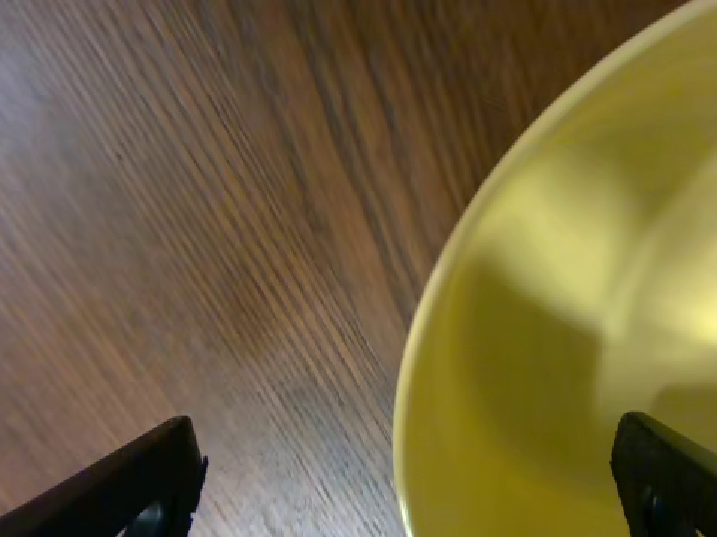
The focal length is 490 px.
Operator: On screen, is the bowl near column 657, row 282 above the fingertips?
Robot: yes
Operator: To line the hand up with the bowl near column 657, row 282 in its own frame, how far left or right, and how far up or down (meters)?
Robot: right 0.054, up 0.024
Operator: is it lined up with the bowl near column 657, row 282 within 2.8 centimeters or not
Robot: no
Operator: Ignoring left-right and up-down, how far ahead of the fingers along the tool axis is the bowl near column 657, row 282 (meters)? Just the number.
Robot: 0.022
